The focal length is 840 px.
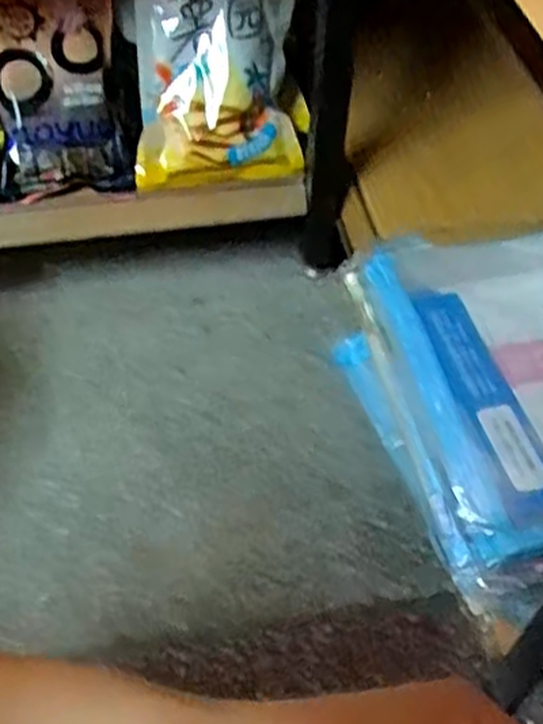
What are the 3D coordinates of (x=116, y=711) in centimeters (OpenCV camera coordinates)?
(-4.1, 9.2, 21.8)

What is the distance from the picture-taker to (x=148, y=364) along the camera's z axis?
2.768 feet

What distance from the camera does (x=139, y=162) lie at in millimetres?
872

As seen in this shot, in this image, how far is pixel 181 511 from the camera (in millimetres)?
771

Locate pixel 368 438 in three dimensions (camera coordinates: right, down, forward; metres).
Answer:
(0.093, 0.073, 0.811)

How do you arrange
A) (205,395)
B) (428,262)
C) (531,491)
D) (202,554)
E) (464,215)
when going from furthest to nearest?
(464,215), (205,395), (202,554), (428,262), (531,491)

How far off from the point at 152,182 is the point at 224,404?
0.24 metres

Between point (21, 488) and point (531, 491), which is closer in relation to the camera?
point (531, 491)

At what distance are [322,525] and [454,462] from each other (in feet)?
0.73

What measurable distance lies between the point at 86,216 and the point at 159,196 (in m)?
0.08

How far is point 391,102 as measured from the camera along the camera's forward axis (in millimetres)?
865

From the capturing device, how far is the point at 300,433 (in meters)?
0.81

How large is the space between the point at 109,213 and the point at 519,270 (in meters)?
0.42

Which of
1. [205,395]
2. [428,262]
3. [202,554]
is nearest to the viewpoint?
[428,262]

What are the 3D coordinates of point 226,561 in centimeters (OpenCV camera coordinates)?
(-4.1, 18.0, 75.3)

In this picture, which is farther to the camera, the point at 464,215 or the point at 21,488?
the point at 464,215

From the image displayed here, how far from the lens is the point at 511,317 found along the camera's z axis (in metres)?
0.63

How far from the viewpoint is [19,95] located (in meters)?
0.84

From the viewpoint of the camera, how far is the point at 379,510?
2.500 ft

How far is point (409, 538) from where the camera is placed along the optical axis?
748 millimetres

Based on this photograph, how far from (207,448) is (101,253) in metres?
0.24

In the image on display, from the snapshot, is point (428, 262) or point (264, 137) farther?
point (264, 137)

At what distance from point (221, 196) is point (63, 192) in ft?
0.53
